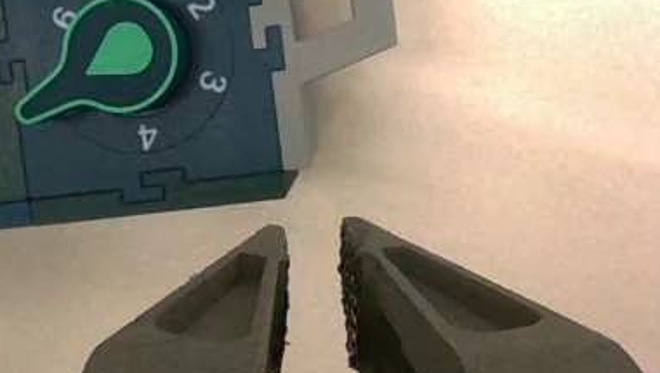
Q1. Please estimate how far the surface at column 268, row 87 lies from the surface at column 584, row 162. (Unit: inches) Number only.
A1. 6.4

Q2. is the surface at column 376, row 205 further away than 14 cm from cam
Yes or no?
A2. Yes

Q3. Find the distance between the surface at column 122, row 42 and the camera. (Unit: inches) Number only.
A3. 9.9

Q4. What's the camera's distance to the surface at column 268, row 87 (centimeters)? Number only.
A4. 27.4

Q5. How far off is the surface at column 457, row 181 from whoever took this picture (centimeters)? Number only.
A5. 35.5

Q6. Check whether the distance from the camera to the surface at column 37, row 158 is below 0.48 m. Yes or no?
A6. Yes

